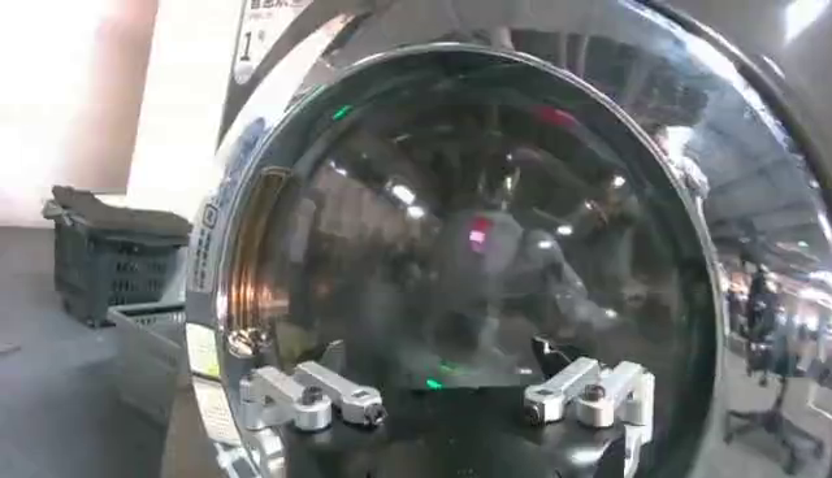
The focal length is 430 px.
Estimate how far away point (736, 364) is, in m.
0.28
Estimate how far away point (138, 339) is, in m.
1.06
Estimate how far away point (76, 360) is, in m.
1.31
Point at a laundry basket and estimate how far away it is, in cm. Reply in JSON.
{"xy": [143, 386], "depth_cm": 108.6}
